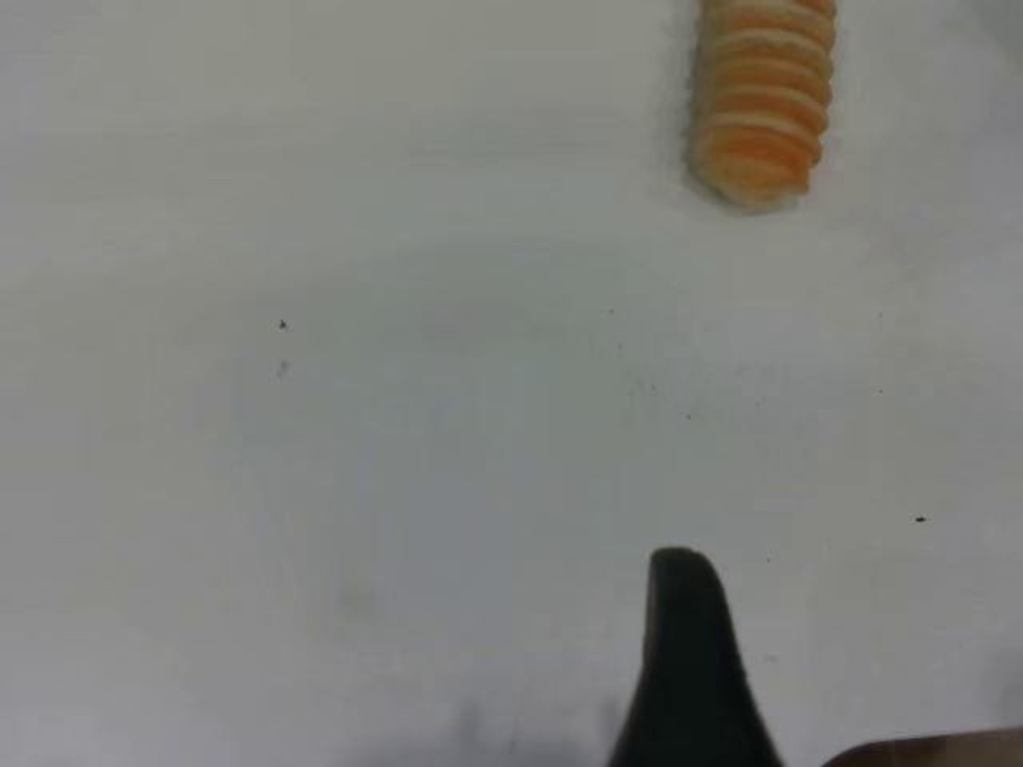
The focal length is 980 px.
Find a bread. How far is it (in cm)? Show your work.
Location: (764, 99)
Opposite edges: (692, 98), (829, 107)
Size in the image = √((829 - 692)² + (107 - 98)²) = 137 px
Physical size ≈ 6.4 cm
Distance = focal length × physical size / size in the image = 980 × 6.4 / 137 = 45.8 cm
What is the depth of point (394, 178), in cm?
48.4
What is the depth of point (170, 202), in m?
0.481
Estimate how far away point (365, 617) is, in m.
0.415
